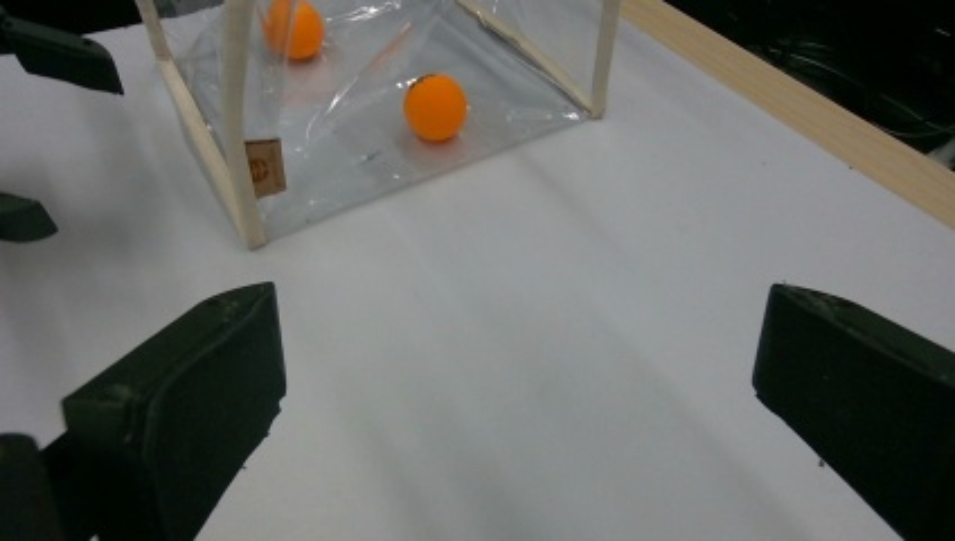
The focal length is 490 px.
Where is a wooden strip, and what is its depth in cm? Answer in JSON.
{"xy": [893, 163], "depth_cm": 36.3}
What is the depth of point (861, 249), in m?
0.284
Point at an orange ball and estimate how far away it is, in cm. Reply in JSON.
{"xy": [435, 100], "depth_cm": 30.1}
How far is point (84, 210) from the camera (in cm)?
27.5
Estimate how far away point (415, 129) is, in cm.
31.4
